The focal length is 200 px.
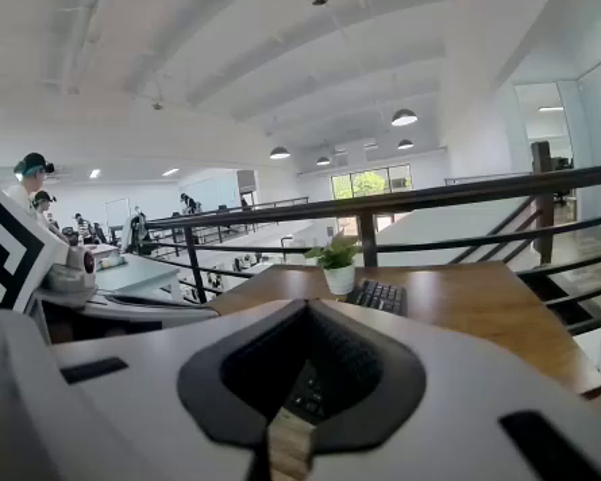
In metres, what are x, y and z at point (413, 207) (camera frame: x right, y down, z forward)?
(0.455, -0.120, 0.744)

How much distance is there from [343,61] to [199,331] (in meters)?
4.468

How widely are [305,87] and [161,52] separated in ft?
9.521

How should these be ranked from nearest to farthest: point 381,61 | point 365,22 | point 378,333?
point 378,333 → point 365,22 → point 381,61

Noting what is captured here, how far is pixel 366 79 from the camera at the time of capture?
3362mm

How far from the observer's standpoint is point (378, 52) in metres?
2.615

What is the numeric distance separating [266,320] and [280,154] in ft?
17.221

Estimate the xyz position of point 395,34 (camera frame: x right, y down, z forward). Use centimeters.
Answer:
(161.8, -339.0, 215.2)

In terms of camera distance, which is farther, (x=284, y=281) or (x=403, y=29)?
(x=403, y=29)

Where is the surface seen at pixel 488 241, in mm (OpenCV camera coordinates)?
(743, 35, 644)

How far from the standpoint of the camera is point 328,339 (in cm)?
9.3

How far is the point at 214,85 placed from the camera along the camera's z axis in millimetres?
3039

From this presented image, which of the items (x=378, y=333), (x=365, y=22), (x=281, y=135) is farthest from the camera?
(x=281, y=135)

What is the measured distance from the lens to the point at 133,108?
9.171 feet

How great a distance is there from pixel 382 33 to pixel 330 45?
94.2 centimetres

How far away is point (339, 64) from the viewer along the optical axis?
9.705ft

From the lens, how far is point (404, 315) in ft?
1.519

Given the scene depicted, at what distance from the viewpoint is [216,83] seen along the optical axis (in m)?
2.989

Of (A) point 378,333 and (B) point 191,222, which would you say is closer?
(A) point 378,333

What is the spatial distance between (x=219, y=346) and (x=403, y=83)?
522.9cm

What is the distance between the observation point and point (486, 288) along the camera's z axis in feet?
1.519

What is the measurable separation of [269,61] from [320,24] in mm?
1106

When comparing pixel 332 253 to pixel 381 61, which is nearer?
pixel 332 253
